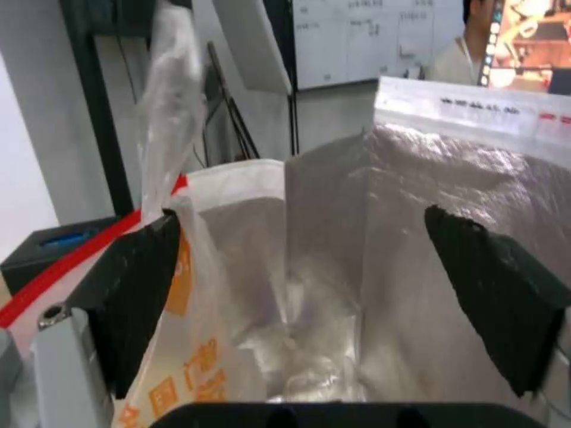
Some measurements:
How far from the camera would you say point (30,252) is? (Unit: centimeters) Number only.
61.5
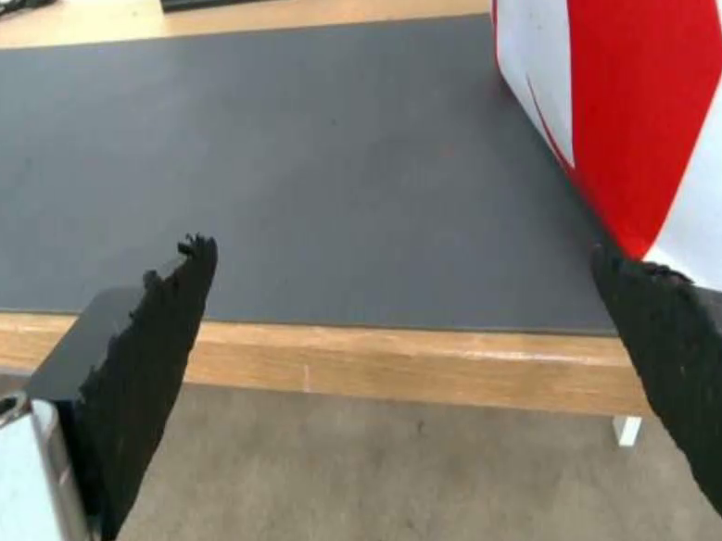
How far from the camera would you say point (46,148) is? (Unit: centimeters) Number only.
39.2
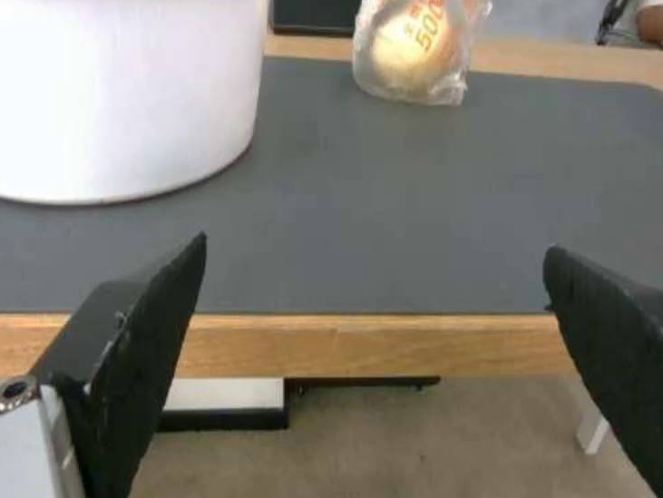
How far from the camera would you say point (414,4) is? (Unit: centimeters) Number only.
40.1
